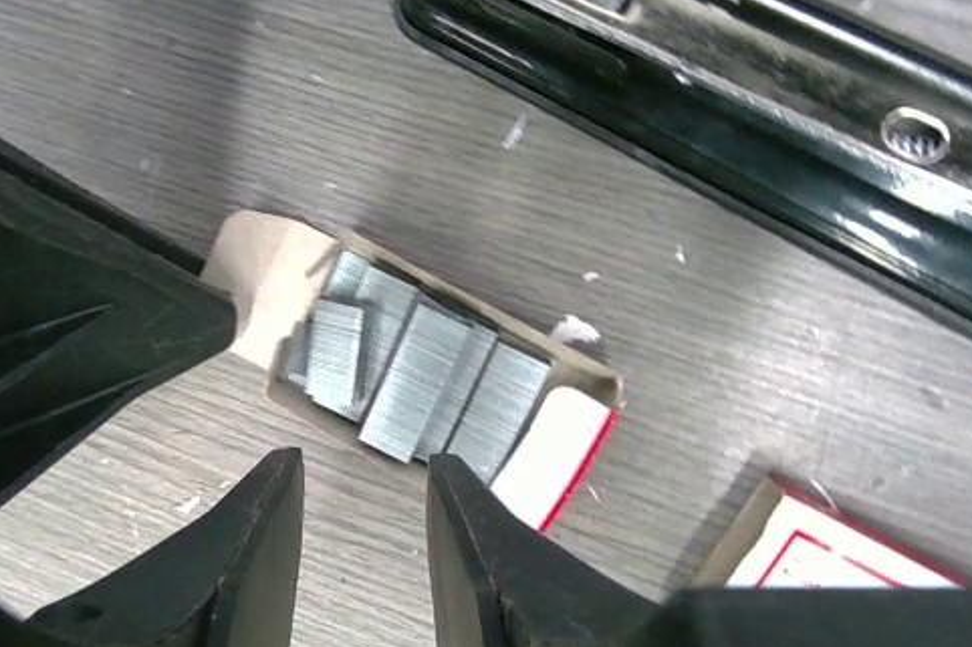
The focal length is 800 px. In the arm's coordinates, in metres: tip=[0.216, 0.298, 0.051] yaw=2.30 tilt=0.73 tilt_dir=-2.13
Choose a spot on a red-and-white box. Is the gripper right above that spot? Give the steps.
Red-and-white box: at (785, 543)
Going straight down, the gripper lands at: (395, 434)
Error right in the picture ≈ 0.081 m
Error up in the picture ≈ -0.017 m
Picture right, in the arm's axes = (cos(yaw), sin(yaw)) = (cos(2.30), sin(2.30)) = (-0.666, 0.746)
Picture up, in the arm's axes = (-sin(yaw), cos(yaw)) = (-0.746, -0.666)
Move = error right × picture right + error up × picture up = 0.081 × (-0.666, 0.746) + (-0.017) × (-0.746, -0.666) = (-0.041, 0.072) m
Target = tip + move = (0.216, 0.298) + (-0.041, 0.072) = (0.175, 0.370) m
Length of the move = √((-0.041)² + 0.072²) = 0.083 m
Lined up (within 0.02 m)? 0.083 ≥ 0.02, so no
